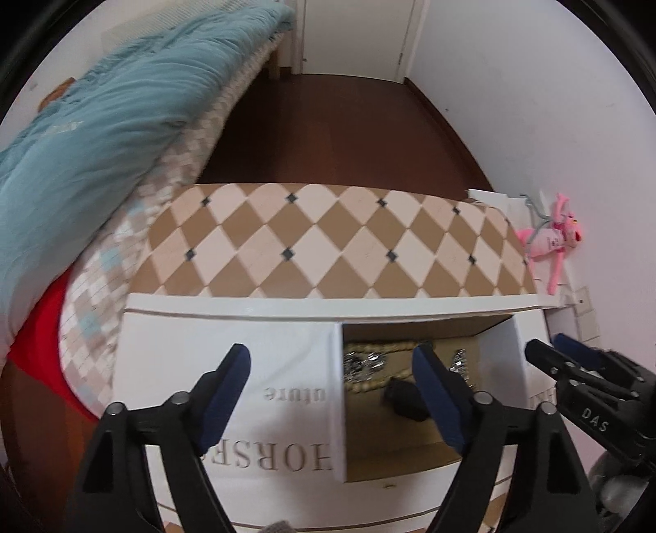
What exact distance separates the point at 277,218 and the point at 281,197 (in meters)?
0.035

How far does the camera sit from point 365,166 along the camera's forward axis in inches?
40.88

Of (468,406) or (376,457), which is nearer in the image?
(468,406)

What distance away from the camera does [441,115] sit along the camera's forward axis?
1262 millimetres

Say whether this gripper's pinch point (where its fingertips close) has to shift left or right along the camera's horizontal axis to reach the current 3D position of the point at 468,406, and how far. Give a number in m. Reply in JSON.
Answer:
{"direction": "right", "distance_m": 0.048}

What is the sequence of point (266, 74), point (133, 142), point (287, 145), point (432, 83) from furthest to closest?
point (266, 74) > point (432, 83) > point (287, 145) > point (133, 142)

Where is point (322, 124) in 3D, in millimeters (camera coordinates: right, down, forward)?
(-40, -820, 1165)

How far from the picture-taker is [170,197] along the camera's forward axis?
310mm

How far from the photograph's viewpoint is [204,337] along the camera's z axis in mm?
231

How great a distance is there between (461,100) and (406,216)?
1339 millimetres

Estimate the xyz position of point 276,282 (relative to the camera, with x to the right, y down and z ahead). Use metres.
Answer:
(-0.057, 0.005, 0.265)

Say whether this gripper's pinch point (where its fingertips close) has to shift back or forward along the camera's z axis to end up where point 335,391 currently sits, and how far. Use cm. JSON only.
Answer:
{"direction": "forward", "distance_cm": 3.0}

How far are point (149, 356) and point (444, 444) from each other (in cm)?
31.9

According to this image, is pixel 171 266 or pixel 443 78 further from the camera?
pixel 443 78

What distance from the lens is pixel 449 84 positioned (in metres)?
1.072

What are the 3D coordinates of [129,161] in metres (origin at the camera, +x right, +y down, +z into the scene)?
(-0.275, -0.161, 0.236)

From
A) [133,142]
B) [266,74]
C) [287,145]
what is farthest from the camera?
[266,74]

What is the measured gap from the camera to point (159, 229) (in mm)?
281

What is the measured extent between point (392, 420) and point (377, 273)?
6.28 inches

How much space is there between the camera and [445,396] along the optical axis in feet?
0.256

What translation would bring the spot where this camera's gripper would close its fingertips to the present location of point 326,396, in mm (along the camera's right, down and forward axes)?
(-3, 77, 88)

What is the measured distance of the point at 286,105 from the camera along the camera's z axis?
1247 mm

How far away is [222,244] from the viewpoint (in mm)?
279

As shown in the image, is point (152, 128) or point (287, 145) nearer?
point (152, 128)

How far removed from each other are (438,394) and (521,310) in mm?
300

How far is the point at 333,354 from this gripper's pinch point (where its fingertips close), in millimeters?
43

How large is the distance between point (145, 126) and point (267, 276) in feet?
0.944
